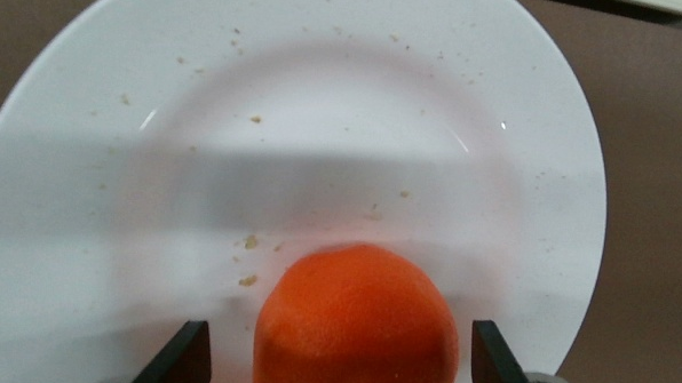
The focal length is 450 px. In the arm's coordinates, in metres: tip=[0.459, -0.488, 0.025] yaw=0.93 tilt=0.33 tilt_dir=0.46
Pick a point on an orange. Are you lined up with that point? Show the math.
Orange: pixel (357, 335)
Spot straight below the gripper: (342, 330)
Gap right in the image ≈ -0.001 m
Gap up in the image ≈ 0.014 m
Image right, in the arm's axes = (cos(yaw), sin(yaw)) = (cos(0.93), sin(0.93)) = (0.598, 0.802)
Image up, in the arm's axes = (-sin(yaw), cos(yaw)) = (-0.802, 0.598)
Move = gap right × image right + gap up × image up = -0.001 × (0.598, 0.802) + 0.014 × (-0.802, 0.598) = (-0.012, 0.008) m
Goal = tip + move = (0.459, -0.488) + (-0.012, 0.008) = (0.447, -0.480) m
Length of the move = √((-0.012)² + 0.008²) = 0.014 m
Lined up (within 0.02 m)? 0.014 < 0.02, so yes
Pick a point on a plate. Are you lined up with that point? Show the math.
Plate: pixel (286, 94)
Spot straight below the gripper: (342, 330)
Gap right in the image ≈ -0.013 m
Gap up in the image ≈ 0.085 m
Image right, in the arm's axes = (cos(yaw), sin(yaw)) = (cos(0.93), sin(0.93)) = (0.598, 0.802)
Image up, in the arm's axes = (-sin(yaw), cos(yaw)) = (-0.802, 0.598)
Move = gap right × image right + gap up × image up = -0.013 × (0.598, 0.802) + 0.085 × (-0.802, 0.598) = (-0.076, 0.040) m
Goal = tip + move = (0.459, -0.488) + (-0.076, 0.040) = (0.383, -0.448) m
Length of the move = √((-0.076)² + 0.040²) = 0.086 m
Lined up (within 0.02 m)? 0.086 ≥ 0.02, so no
